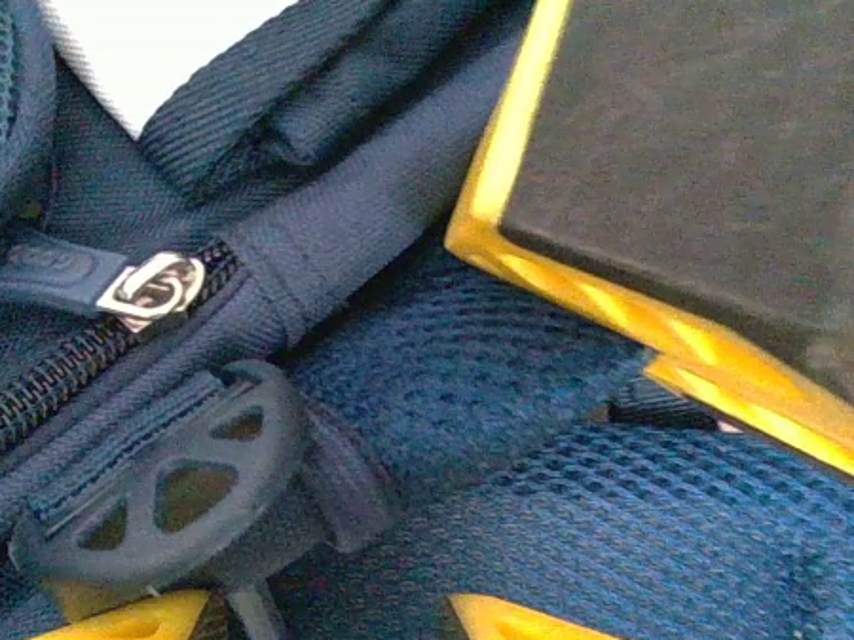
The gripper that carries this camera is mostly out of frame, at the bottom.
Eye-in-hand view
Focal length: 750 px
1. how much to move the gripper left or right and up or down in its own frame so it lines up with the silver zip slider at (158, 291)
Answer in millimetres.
Left: 23 millimetres, up: 36 millimetres
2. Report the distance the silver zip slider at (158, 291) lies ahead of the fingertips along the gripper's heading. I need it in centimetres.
2.2 centimetres
